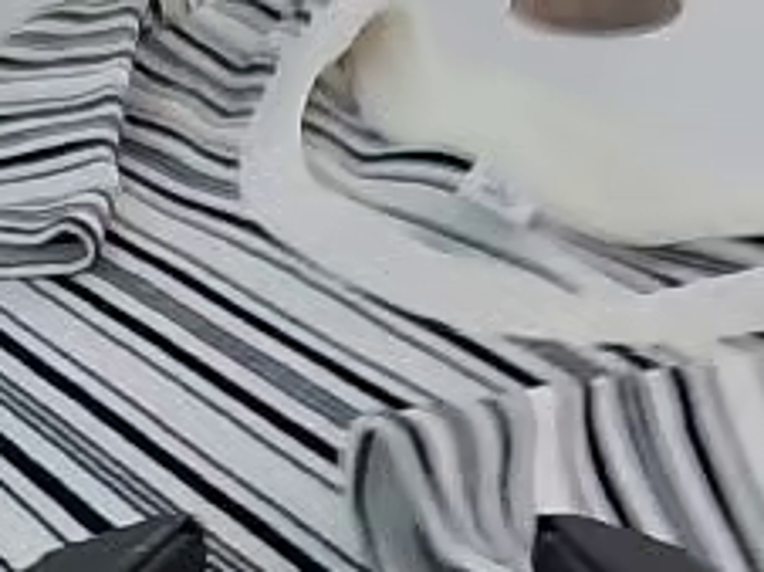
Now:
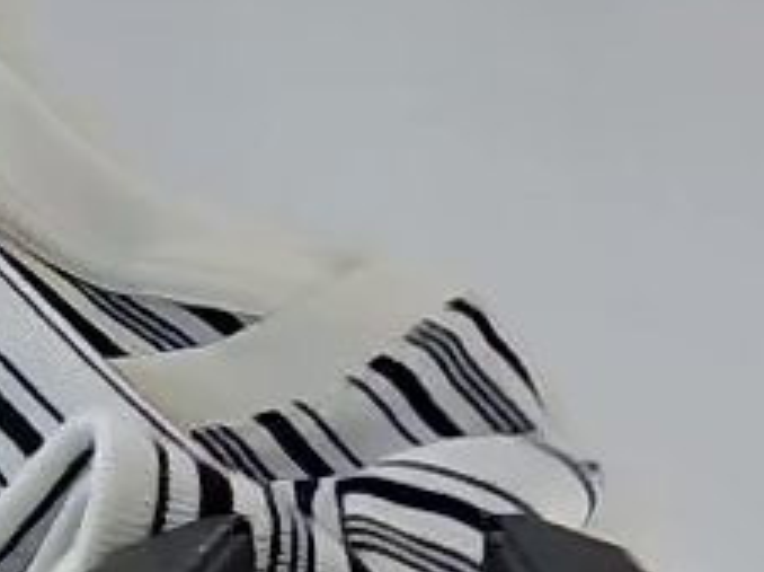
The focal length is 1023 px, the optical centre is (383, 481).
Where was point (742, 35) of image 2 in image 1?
out of view
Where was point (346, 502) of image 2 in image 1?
out of view
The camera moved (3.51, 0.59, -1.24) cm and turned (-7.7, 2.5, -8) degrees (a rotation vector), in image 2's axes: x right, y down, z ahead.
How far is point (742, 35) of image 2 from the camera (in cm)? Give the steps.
Match in image 1: out of view, so can't triangulate
Depth ≈ 24.8 cm
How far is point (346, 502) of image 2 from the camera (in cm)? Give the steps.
Match in image 1: out of view, so can't triangulate
Depth ≈ 13.3 cm
